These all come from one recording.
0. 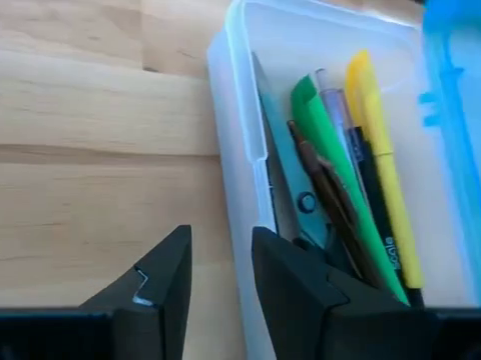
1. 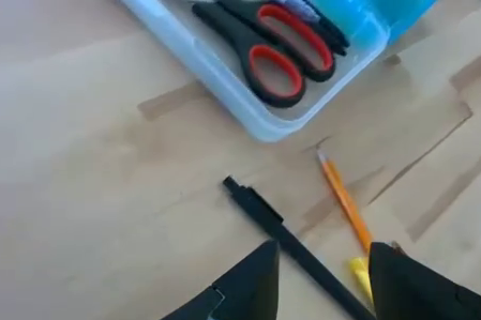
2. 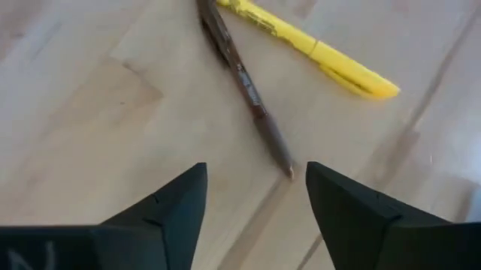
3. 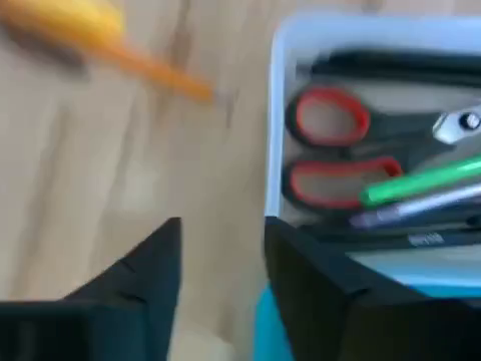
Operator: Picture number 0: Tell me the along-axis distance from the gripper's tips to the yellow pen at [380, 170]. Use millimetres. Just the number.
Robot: 54
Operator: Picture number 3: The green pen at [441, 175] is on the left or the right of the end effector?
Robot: right
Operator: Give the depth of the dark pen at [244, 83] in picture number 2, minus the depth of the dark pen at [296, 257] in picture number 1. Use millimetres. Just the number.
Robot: -57
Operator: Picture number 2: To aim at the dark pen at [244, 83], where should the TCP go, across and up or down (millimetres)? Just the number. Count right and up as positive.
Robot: (-8, 33)
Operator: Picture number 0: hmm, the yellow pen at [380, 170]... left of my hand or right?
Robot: right
